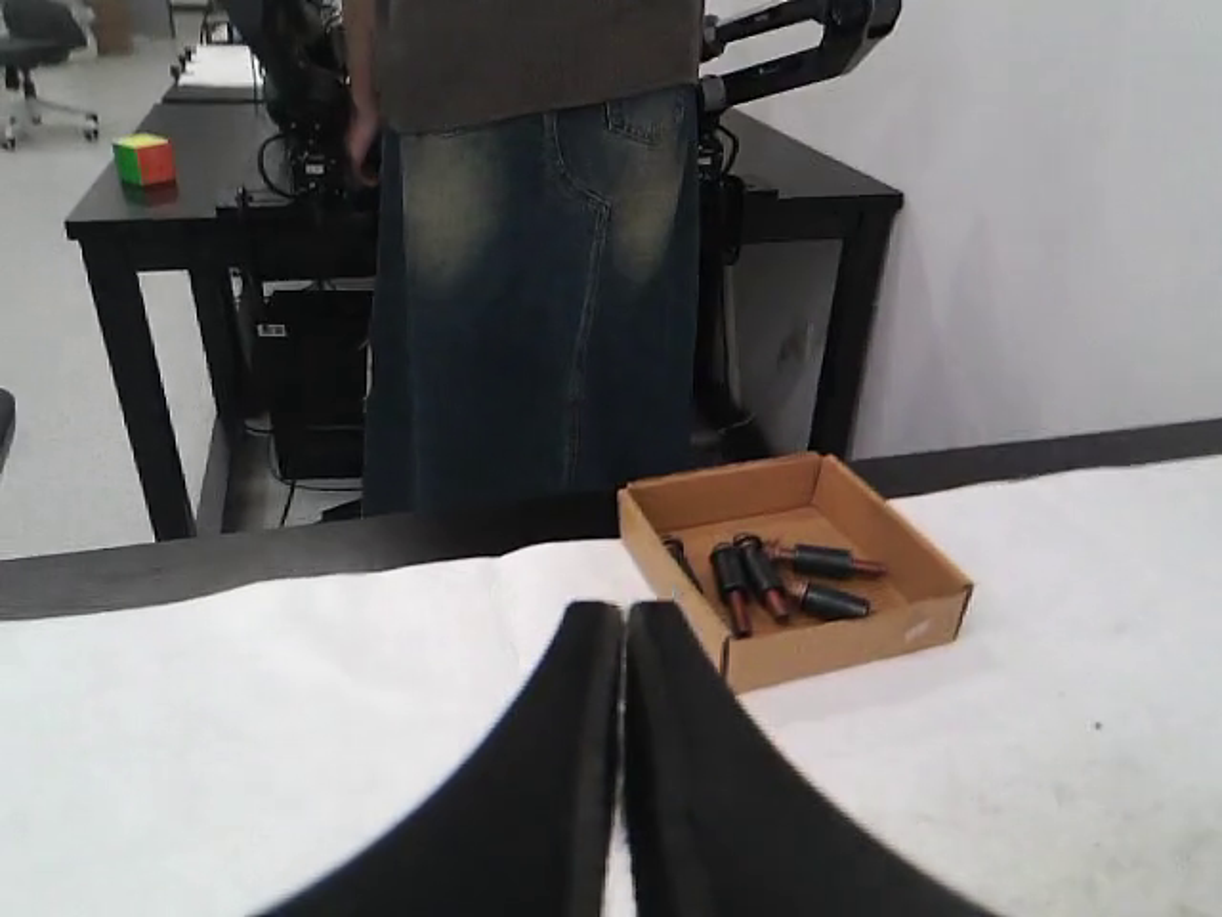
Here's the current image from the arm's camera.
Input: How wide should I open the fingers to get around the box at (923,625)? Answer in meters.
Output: 0.161 meters.
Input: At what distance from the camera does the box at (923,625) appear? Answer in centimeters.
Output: 51.7 centimeters.
